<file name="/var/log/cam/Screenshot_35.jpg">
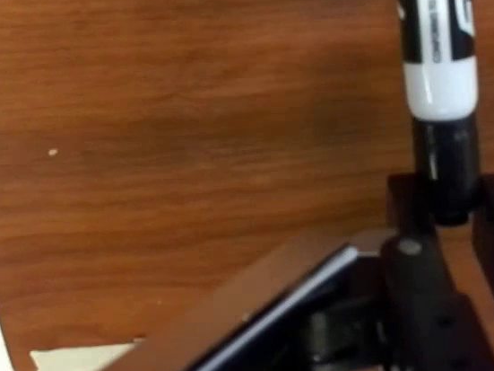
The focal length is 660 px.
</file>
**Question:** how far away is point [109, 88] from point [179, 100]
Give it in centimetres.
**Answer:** 2.1

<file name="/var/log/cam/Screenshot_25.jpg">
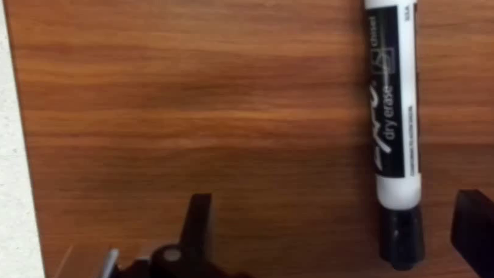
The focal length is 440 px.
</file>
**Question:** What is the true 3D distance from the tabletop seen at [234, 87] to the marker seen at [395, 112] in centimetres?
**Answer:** 6.2

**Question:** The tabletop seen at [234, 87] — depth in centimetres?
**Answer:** 17.7

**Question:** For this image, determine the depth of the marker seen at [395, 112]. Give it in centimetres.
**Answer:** 15.8

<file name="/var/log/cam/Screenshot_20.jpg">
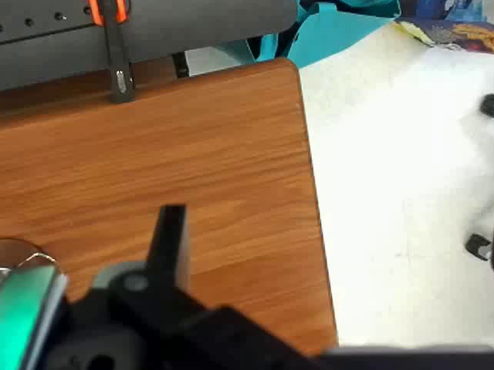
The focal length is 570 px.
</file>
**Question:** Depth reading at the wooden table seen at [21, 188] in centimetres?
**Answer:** 51.3

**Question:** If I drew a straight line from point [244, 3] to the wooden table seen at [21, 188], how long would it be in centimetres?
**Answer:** 26.7

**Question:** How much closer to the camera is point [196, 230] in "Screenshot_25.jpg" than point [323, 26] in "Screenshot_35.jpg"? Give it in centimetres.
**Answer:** 5.8

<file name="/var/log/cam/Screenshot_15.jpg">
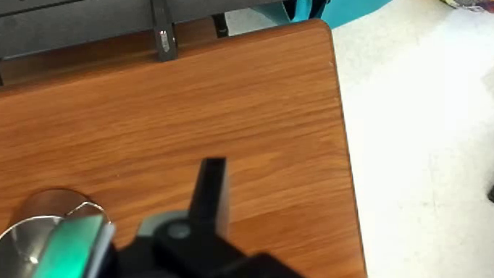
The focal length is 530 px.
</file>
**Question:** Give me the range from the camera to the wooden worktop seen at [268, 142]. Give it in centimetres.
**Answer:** 56.0

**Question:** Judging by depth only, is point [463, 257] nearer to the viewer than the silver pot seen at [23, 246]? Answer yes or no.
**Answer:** no

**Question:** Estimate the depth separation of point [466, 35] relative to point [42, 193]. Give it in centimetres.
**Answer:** 81.4

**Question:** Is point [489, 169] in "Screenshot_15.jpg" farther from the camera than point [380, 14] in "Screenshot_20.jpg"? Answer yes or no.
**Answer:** yes

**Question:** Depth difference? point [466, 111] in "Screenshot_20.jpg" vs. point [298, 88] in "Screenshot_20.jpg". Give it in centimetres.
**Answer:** 88.8

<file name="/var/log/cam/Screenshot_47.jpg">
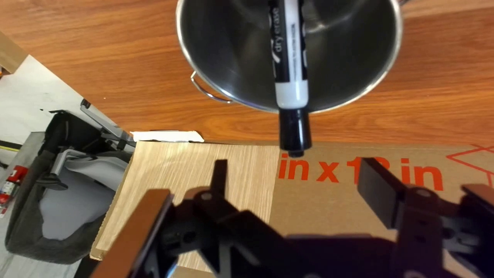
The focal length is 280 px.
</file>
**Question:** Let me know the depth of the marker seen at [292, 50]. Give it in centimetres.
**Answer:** 13.5

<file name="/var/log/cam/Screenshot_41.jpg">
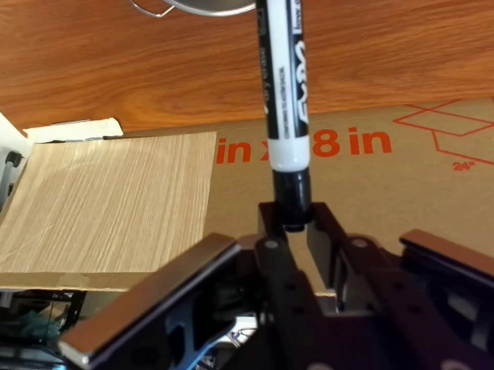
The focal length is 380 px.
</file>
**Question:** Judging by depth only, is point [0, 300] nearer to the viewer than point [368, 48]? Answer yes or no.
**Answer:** no

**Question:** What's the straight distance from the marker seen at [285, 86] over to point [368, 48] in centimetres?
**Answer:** 18.5

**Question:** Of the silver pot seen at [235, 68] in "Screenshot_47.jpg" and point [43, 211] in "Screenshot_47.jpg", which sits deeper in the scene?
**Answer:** point [43, 211] in "Screenshot_47.jpg"

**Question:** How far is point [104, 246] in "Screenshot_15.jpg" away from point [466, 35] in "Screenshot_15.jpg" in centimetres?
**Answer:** 141.0

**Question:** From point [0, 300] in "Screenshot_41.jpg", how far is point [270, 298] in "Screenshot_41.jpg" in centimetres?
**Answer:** 220.2

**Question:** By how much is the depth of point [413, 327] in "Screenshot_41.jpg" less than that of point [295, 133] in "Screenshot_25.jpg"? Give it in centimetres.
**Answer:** 9.6

